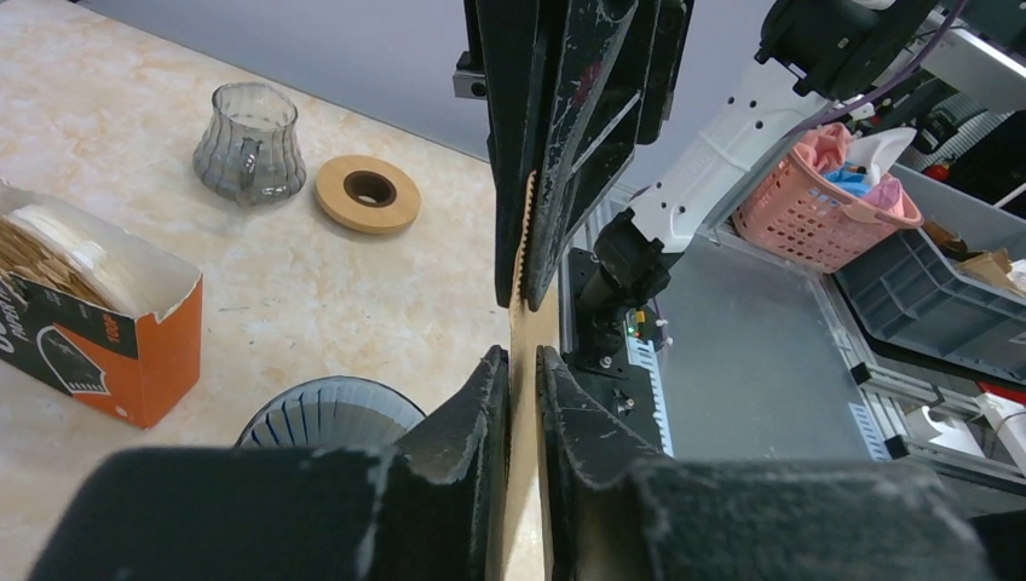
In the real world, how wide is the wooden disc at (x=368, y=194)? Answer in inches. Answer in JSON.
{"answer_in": 5}
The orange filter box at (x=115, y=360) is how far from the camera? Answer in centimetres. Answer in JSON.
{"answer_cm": 33}
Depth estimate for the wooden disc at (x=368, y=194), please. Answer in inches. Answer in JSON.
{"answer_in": 24}
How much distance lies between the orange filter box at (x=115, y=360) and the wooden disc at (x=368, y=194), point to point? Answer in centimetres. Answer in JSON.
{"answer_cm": 34}
